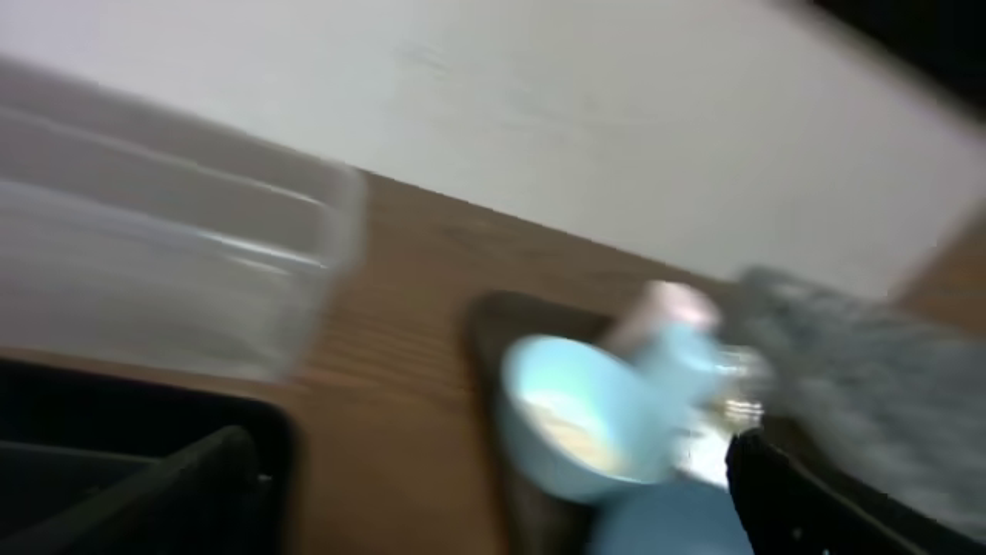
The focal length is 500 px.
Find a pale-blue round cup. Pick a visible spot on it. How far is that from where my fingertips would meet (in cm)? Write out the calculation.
Where the fingertips would meet: pixel (491, 455), depth ≈ 9.5 cm
Pale-blue round cup: pixel (556, 367), depth ≈ 38.1 cm
Ahead = object depth - fingertip depth = 38.1 - 9.5 = 28.6 cm
Right of the fingertips ≈ 4.7 cm
Down from the fingertips ≈ 3.4 cm
Total distance = √(ahead² + right² + down²) = √(28.6² + 4.7² + 3.4²) = 29.2 cm
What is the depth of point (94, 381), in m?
0.207
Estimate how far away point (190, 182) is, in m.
0.330
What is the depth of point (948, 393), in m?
0.659
